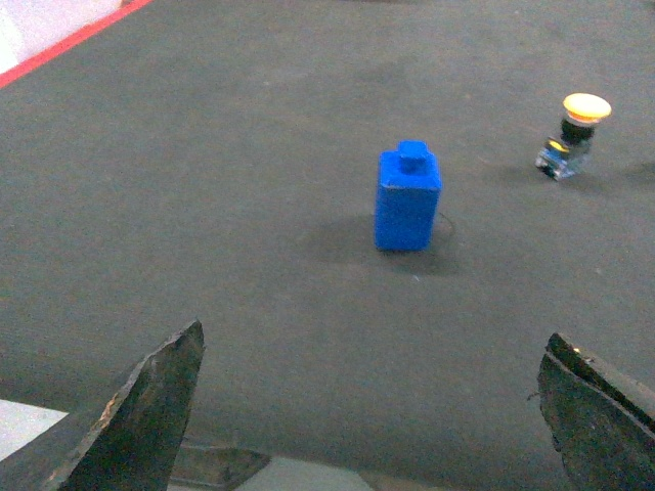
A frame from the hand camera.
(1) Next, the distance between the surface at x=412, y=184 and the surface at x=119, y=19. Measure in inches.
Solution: 31.8 in
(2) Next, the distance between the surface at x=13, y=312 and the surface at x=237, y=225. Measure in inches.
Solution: 7.4 in
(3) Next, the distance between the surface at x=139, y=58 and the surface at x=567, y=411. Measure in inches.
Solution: 30.8 in
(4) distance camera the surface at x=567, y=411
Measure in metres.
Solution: 0.088 m
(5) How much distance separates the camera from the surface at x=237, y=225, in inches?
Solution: 15.4 in
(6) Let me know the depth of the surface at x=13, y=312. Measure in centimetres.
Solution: 32.3 cm
